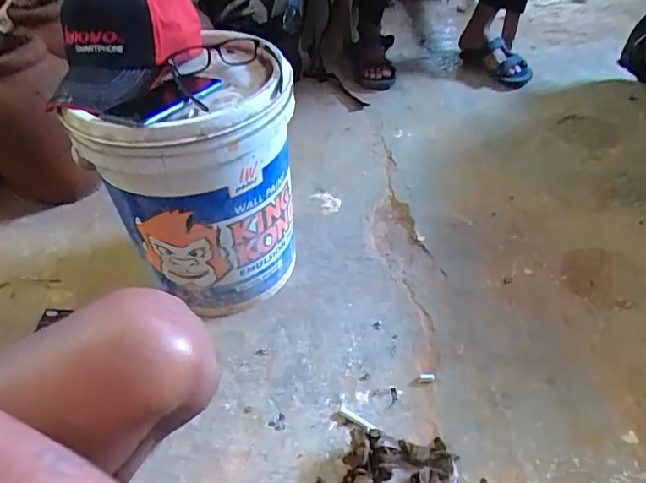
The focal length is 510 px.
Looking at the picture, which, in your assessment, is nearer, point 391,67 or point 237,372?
point 237,372

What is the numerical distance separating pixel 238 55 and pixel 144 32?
0.134 meters

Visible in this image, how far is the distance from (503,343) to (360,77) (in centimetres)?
89.6

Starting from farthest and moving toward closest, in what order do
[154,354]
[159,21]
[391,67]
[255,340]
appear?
[391,67], [255,340], [159,21], [154,354]

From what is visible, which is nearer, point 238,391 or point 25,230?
point 238,391

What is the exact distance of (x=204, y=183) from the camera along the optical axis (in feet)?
2.190

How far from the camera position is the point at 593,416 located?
673 mm

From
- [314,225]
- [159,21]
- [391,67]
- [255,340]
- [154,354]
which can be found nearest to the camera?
[154,354]

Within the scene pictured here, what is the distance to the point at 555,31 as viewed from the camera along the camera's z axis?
163.9cm

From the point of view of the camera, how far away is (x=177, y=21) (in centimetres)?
70.8

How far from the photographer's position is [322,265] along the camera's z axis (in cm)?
93.4

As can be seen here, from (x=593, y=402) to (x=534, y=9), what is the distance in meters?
1.305

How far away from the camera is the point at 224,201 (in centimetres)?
69.8

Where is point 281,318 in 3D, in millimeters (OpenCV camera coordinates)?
(-70, 129, 843)

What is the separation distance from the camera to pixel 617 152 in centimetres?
105.7

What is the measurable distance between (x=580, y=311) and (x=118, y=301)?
691 mm

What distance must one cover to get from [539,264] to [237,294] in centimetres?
50.4

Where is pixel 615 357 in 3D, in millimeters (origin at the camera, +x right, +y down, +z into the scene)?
(419, 167, 725)

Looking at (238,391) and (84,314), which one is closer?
(84,314)

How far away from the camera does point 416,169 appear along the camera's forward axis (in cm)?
110.7

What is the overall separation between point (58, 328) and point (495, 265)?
69.3 centimetres

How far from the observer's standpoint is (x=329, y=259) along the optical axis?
0.941 metres

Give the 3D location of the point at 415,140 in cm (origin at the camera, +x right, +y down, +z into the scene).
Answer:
(20.9, -22.8, 114.1)
